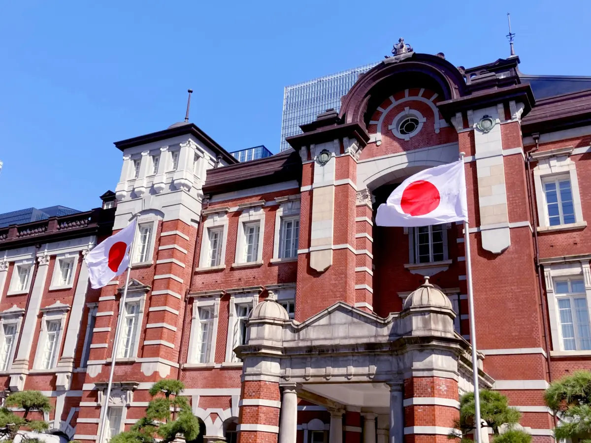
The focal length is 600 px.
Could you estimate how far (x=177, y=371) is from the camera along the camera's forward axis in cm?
2264

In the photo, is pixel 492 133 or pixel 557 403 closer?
pixel 557 403

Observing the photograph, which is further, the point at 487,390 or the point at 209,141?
the point at 209,141

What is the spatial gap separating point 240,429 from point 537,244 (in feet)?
33.2

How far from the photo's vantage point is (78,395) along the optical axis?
24219 millimetres

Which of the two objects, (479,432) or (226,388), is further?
(226,388)

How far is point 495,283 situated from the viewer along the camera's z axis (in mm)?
17297

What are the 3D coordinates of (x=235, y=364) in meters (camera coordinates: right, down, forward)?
(-2.12, 5.08, 21.38)

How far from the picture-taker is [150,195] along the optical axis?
25.5 metres

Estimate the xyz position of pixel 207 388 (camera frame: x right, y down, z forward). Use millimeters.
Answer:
(-3163, 5997, 21750)

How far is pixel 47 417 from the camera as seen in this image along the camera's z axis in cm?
2462

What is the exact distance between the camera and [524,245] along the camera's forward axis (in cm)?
1728

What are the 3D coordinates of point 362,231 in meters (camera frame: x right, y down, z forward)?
(2.32, 0.33, 21.00)

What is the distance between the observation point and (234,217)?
24531mm

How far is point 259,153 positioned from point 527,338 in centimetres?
6308

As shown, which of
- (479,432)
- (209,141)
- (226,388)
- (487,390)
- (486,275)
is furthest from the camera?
(209,141)

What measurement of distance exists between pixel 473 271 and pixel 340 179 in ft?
19.5

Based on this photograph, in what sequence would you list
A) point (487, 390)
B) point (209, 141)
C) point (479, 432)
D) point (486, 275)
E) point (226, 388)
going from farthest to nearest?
1. point (209, 141)
2. point (226, 388)
3. point (486, 275)
4. point (487, 390)
5. point (479, 432)

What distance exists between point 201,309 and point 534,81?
15.8m

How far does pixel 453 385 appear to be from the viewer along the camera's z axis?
42.6ft

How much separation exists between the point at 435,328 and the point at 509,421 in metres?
2.37

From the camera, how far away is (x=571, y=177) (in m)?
18.3

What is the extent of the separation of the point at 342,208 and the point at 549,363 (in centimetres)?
812
